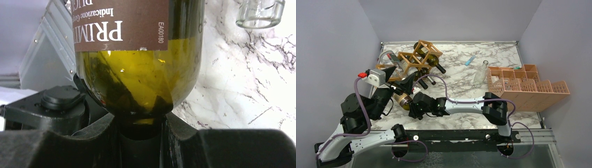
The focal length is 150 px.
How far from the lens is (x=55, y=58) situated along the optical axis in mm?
360

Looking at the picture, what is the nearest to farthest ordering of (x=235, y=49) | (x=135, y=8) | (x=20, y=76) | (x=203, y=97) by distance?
(x=135, y=8) < (x=235, y=49) < (x=203, y=97) < (x=20, y=76)

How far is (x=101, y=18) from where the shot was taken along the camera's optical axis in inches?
2.67

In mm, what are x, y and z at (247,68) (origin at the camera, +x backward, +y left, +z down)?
(-181, -119, -20)

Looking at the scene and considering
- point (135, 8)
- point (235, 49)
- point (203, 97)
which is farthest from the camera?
point (203, 97)

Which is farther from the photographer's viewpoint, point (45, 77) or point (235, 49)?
point (45, 77)

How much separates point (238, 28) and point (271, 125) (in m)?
0.121

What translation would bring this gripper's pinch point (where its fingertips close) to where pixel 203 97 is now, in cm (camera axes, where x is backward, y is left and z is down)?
(-5.8, -8.0, -0.2)

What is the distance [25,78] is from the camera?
43.7 cm

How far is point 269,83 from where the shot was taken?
0.172m

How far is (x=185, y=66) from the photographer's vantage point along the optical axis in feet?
0.262

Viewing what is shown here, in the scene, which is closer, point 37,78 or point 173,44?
point 173,44

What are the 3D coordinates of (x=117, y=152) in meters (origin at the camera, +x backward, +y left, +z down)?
(-0.099, 0.021, 0.044)

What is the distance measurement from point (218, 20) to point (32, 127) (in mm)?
248

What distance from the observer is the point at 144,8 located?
6.5cm

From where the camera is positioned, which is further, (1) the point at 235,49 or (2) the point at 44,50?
(2) the point at 44,50

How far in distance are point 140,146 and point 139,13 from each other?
3.04 inches

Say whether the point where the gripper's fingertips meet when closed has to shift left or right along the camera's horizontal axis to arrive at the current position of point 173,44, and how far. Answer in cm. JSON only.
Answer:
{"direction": "right", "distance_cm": 1.7}

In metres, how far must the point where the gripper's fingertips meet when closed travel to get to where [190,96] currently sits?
0.093

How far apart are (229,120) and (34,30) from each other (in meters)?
0.484

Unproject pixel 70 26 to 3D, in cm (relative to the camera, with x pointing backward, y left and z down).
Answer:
(-33.2, 17.4, -12.9)

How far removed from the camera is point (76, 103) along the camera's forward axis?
0.592 ft

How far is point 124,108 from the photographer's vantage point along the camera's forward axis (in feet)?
0.265

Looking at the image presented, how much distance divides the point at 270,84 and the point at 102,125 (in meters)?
0.188

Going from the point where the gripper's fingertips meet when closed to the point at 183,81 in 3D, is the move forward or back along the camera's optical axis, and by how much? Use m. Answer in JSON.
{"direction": "back", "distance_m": 0.067}

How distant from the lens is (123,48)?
0.224 ft

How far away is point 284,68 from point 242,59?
0.042 m
